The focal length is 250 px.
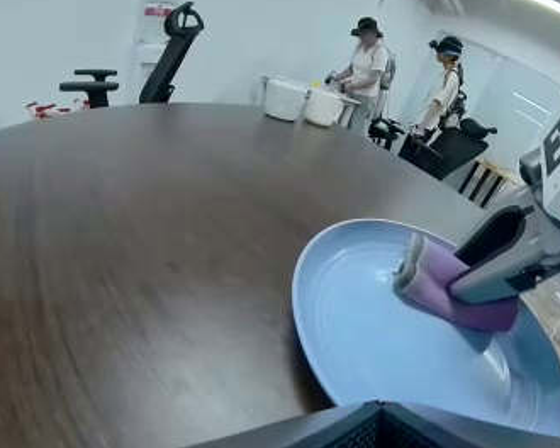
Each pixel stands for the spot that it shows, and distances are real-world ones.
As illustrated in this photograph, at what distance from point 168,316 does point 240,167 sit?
25.7 centimetres

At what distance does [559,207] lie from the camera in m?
0.085

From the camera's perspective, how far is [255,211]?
0.291m

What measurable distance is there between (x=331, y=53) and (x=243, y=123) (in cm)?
352.6

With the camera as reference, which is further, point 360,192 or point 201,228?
point 360,192

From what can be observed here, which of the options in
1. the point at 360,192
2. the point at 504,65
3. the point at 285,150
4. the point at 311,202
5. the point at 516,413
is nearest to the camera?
the point at 516,413

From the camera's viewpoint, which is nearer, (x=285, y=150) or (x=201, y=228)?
(x=201, y=228)

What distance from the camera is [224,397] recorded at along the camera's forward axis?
12.4 cm

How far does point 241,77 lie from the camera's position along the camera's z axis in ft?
9.104

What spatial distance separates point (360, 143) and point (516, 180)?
426.7 centimetres

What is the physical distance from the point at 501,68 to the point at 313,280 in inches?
230.84

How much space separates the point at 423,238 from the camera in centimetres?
22.0

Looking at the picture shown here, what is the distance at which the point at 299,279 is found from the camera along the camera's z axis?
170mm

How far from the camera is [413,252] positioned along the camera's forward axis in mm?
207

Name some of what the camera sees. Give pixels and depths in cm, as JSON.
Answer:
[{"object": "cloth", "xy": [431, 292], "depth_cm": 18.6}, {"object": "plate", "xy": [377, 347], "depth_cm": 15.5}]

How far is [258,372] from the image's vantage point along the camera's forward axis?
0.456 ft

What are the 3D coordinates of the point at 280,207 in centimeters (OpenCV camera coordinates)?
(0.1, -1.8, 30.7)

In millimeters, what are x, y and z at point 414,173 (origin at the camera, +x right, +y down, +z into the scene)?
(349, -149, 633)
